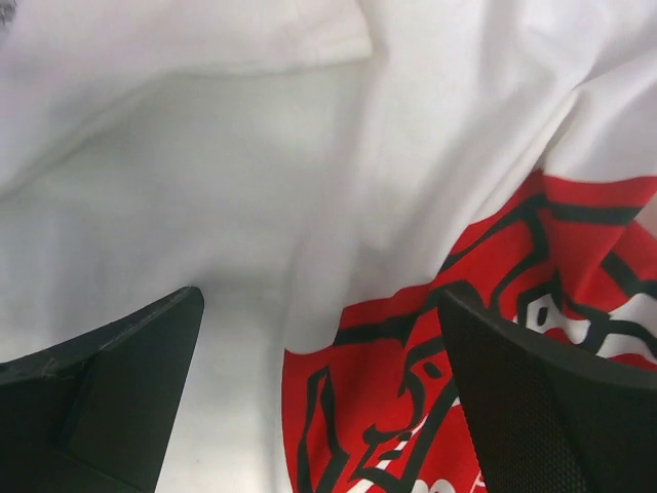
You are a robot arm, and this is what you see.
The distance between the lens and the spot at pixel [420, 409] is 18.3 centimetres.
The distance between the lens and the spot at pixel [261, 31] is 13.0 centimetres.
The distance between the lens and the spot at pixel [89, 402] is 8.0 centimetres.
